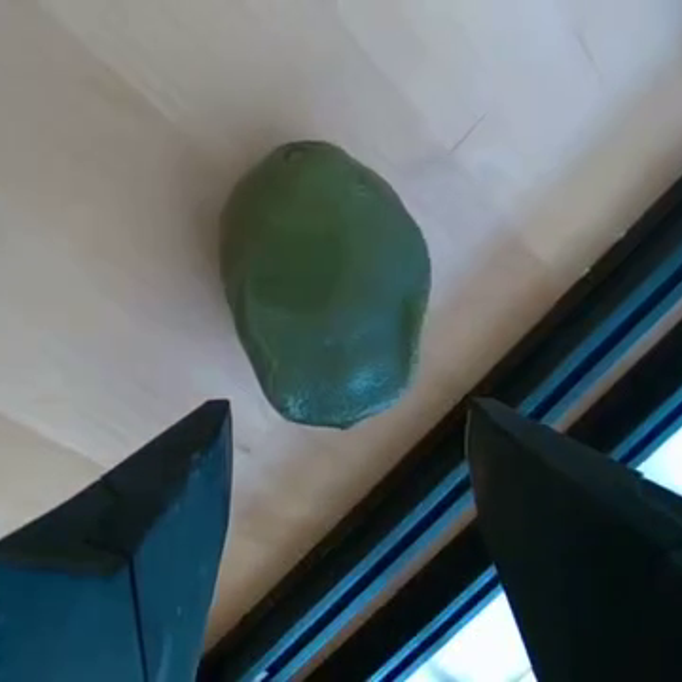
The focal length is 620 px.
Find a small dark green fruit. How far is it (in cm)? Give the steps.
Location: (326, 281)
Edge pixels: (270, 154), (386, 407)
Apparent size = √((386 - 270)² + (407 - 154)²) = 278 px
Real size ≈ 6.7 cm
Distance from the camera = focal length · real size / apparent size = 620 · 6.7 / 278 = 14.9 cm
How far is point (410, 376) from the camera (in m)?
0.153
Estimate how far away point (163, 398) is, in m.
0.185
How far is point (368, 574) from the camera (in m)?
0.224
